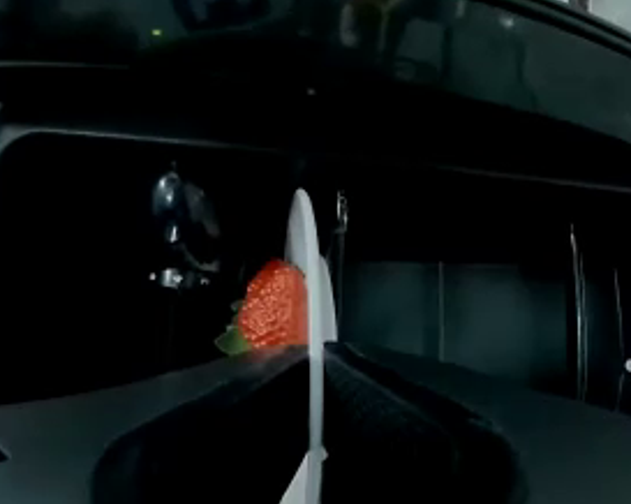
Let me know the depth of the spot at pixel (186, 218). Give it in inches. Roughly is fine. 6 in
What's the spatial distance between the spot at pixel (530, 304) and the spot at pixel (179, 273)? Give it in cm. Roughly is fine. 51 cm
